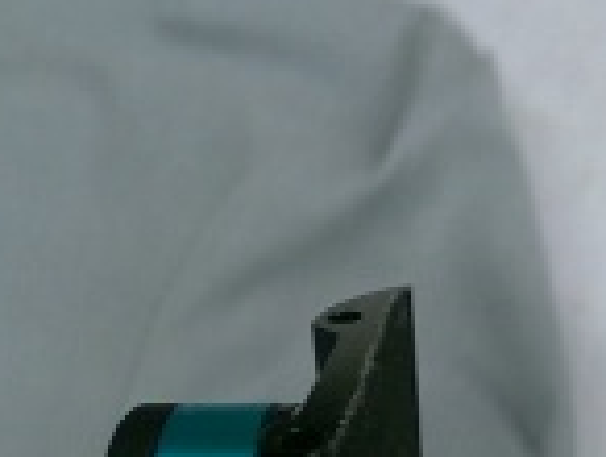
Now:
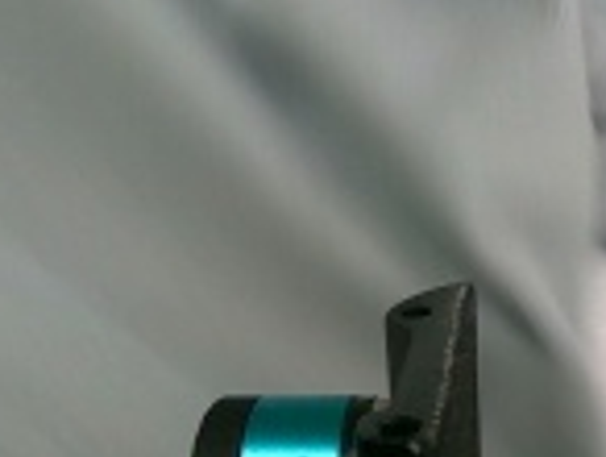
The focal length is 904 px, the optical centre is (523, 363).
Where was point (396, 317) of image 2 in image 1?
on the gripper
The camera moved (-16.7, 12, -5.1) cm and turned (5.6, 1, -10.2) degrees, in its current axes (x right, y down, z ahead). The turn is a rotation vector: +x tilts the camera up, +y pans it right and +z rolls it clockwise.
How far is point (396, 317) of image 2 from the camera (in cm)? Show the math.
In image 1: it moves with the camera, so can't triangulate
Depth by eye ≈ 10.1 cm
